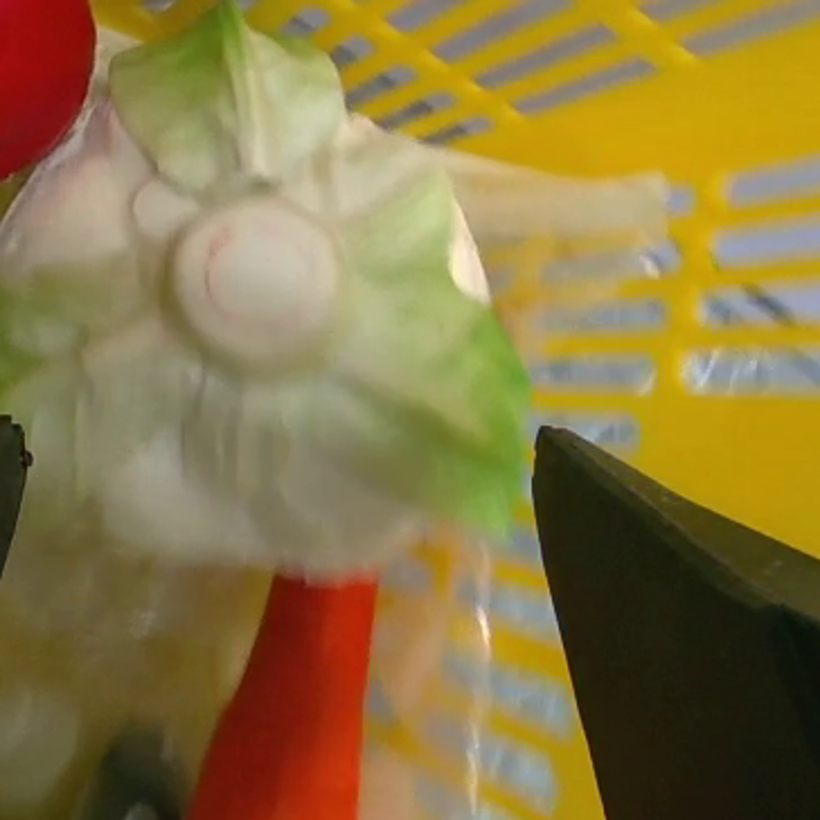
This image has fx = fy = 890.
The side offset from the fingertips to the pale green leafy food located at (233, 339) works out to 0.9 centimetres to the left.
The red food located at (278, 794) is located 8.6 centimetres from the end effector's fingertips.
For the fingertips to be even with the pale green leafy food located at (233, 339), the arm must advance 2.4 centimetres.
